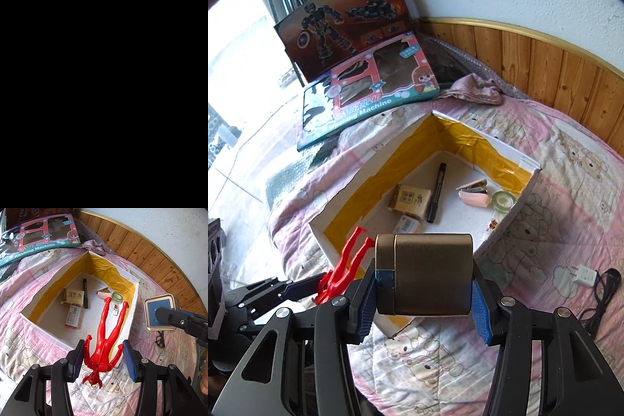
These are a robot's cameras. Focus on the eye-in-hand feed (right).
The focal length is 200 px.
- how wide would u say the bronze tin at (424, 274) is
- Around 5.1 centimetres across.
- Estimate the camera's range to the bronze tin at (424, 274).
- Its depth is about 9.8 centimetres.
